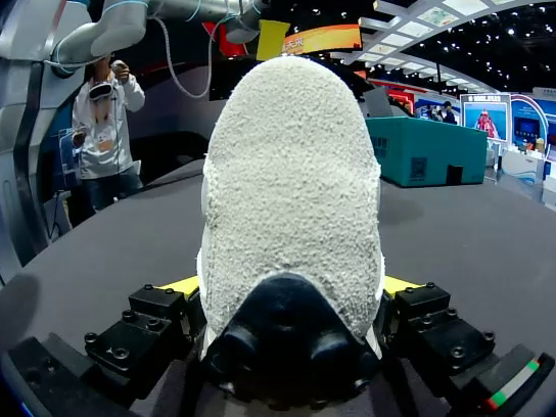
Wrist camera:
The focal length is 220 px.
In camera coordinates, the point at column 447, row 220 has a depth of 228 mm.
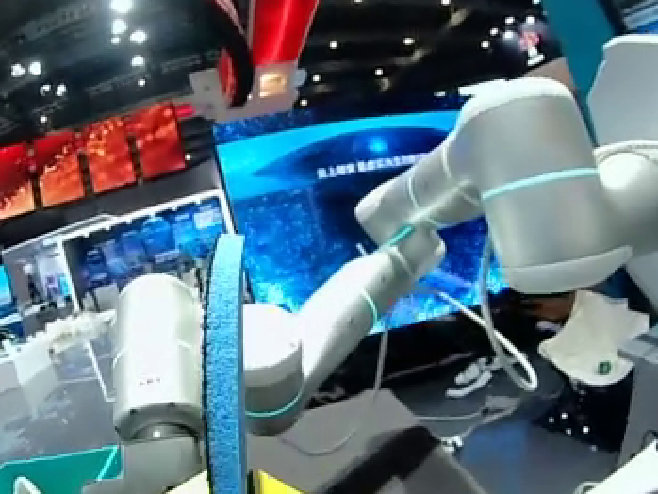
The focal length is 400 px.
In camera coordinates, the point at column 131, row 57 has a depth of 5450 mm.
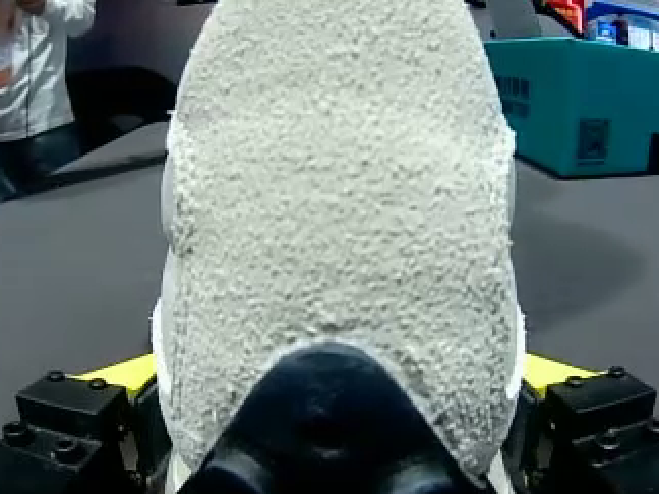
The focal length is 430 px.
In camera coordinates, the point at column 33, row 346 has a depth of 168 mm.
